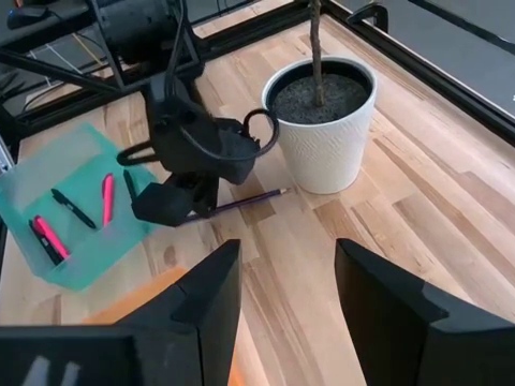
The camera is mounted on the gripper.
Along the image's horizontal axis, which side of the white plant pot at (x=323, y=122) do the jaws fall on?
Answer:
Left.
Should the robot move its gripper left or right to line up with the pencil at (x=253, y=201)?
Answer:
Left.
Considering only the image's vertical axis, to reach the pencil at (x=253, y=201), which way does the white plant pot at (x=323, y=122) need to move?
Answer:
Down.
